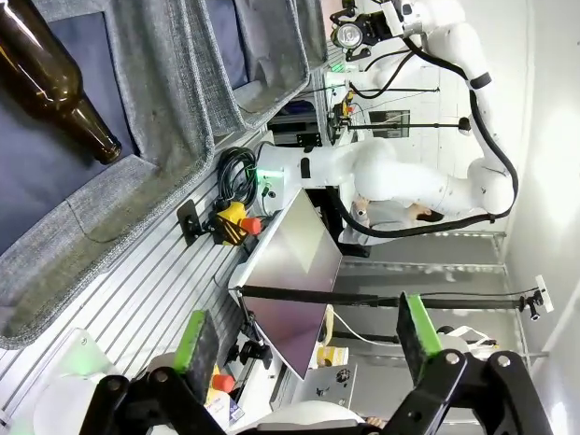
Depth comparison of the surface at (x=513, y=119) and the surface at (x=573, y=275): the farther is the surface at (x=513, y=119).
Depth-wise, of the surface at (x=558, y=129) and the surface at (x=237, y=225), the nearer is the surface at (x=237, y=225).
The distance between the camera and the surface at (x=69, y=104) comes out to 0.2 metres.
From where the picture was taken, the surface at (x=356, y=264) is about 3.7 metres away.
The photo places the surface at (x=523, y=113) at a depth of 2.7 metres.
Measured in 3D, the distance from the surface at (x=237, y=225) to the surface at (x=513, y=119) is 3.3 metres.
